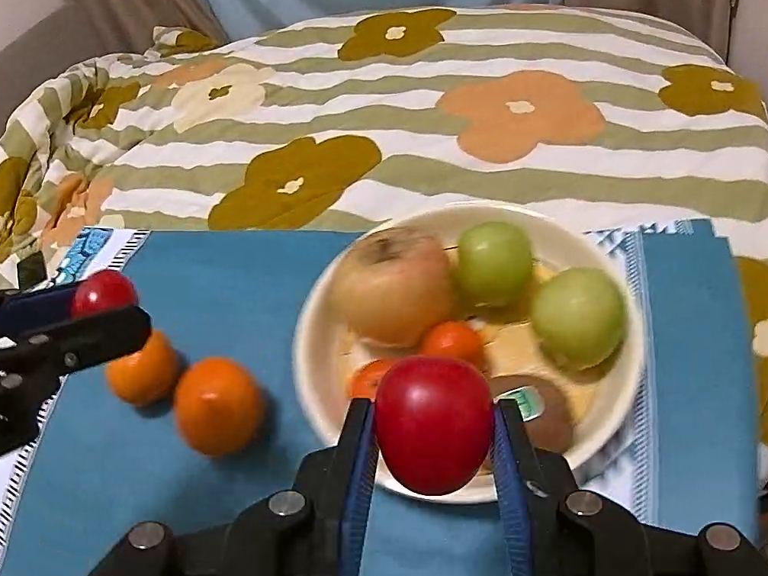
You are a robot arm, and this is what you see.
The direction the apple @ (580,317) must move sideways to be horizontally centred in the image is left.
In the image, the bowl @ (329,352) is, relative to the apple @ (580,317), on the left.
In this photo, the way the red fruit @ (431,403) must go, left or right, to reach the apple @ (580,317) is right.
versus the bowl @ (329,352), the red fruit @ (431,403) in camera depth: closer
the red fruit @ (431,403) is the destination; in depth from the camera, the apple @ (580,317) goes closer
